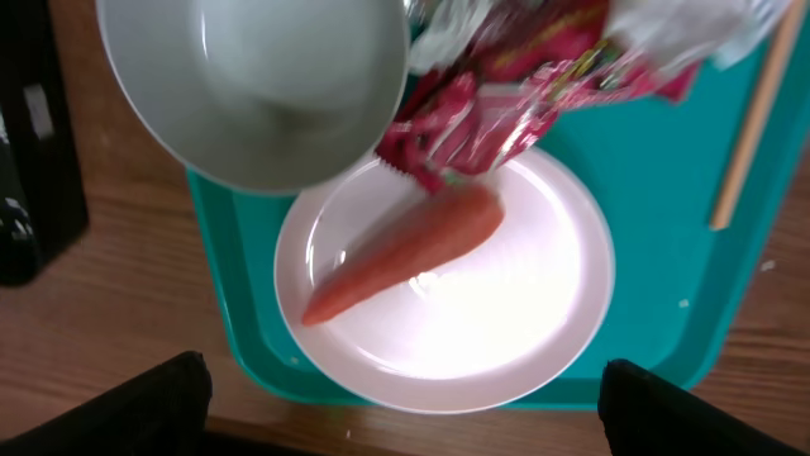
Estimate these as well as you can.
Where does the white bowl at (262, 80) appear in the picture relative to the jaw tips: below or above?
above
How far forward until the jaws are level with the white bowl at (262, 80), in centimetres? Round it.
approx. 14 cm
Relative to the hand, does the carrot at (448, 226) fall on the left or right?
right
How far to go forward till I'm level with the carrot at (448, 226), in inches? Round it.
approx. 4 in
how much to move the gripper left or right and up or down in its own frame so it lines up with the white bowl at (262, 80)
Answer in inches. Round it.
left 3 in / up 2 in
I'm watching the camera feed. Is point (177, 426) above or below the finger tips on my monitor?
below
